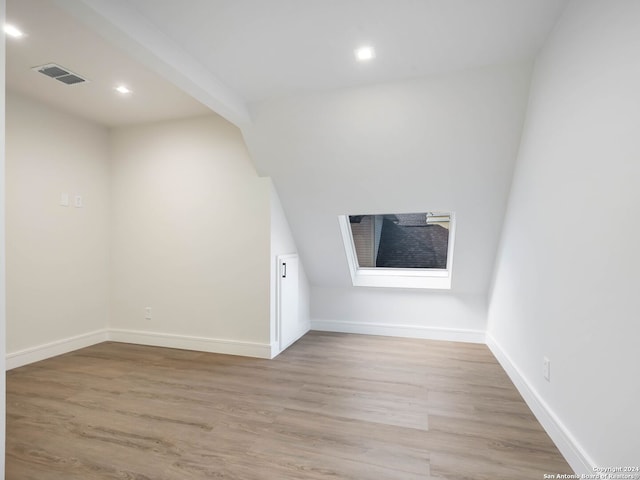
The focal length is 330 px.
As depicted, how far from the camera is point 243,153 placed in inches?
137

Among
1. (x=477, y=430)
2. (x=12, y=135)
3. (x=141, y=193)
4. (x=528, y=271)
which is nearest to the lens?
(x=477, y=430)

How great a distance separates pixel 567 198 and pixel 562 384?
1033mm

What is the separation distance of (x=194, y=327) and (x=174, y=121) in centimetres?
231

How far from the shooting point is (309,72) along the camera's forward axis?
250cm

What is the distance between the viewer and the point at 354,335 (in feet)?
13.8

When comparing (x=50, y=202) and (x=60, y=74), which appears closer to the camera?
(x=60, y=74)

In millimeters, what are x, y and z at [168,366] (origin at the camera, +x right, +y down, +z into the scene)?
(-1452, 1212, 3189)

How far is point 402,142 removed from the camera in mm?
2863

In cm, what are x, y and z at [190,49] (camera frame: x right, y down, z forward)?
(-87, -128, 223)

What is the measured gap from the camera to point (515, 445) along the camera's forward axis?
190cm

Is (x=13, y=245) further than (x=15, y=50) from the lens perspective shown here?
Yes

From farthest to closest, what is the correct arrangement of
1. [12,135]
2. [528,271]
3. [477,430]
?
[12,135]
[528,271]
[477,430]

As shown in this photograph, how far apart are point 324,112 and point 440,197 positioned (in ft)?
4.47

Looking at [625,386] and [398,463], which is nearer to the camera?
[625,386]

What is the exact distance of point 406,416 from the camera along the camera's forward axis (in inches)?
88.0

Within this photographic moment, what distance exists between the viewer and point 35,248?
129 inches

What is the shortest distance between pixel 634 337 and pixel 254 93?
9.35 feet

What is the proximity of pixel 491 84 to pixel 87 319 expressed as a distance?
4.63m

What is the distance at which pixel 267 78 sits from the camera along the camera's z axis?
8.48 feet

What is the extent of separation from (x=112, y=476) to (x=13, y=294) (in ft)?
7.90

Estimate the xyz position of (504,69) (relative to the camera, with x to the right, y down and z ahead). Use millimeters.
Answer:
(1324, -1224, 2389)

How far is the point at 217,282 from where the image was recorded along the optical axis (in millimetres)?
3617
